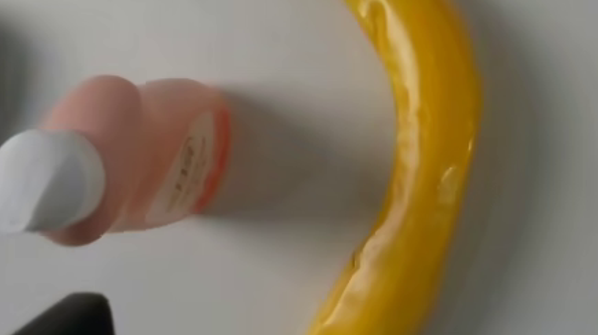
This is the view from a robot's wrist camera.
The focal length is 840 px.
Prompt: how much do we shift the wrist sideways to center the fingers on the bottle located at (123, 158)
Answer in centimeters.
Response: 8.4 centimeters to the left

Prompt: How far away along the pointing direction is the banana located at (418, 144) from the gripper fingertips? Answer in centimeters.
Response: 18.0 centimeters

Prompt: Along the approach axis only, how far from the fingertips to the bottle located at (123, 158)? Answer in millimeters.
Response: 126 millimeters

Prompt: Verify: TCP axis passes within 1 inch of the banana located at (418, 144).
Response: no

